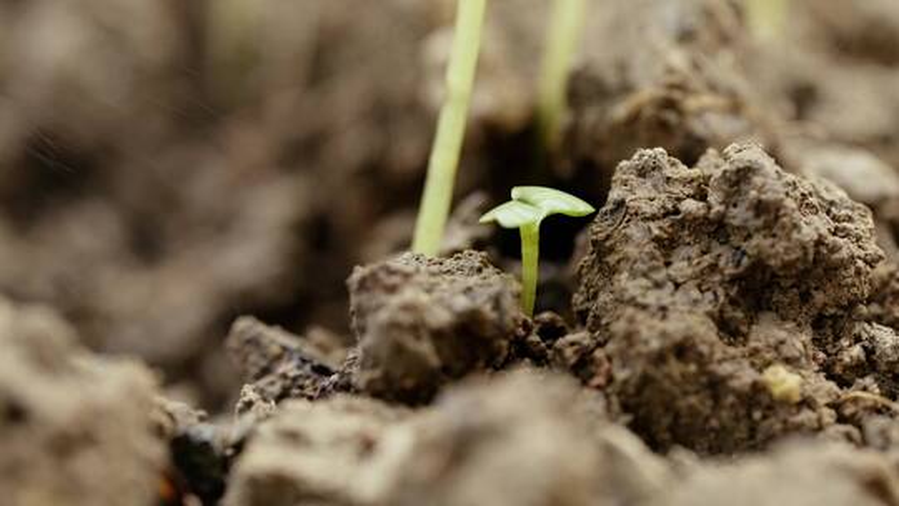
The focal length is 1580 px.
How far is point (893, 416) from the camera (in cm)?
18.5
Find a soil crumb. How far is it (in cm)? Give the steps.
Position in the image: (725, 295)
Edges: (701, 451), (748, 145)
Span in the image = √((748 - 701)² + (451 - 145)²) = 310 px
Actual span ≈ 3.7 cm
Distance from the camera = focal length · actual span / span in the image = 1580 · 3.7 / 310 = 18.9 cm
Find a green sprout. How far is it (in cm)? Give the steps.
Position in the image: (528, 227)
Edges: (521, 308), (543, 187)
Span in the image = √((543 - 521)² + (308 - 187)²) = 123 px
Actual span ≈ 1.5 cm
Distance from the camera = focal length · actual span / span in the image = 1580 · 1.5 / 123 = 19.3 cm
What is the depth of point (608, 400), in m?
0.18
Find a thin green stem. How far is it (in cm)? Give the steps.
Position in the image: (530, 267)
Edges: (528, 315), (531, 223)
Span in the image = √((531 - 528)² + (315 - 223)²) = 92 px
Actual span ≈ 1.1 cm
Distance from the camera = focal length · actual span / span in the image = 1580 · 1.1 / 92 = 18.9 cm
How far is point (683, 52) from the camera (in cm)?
25.6
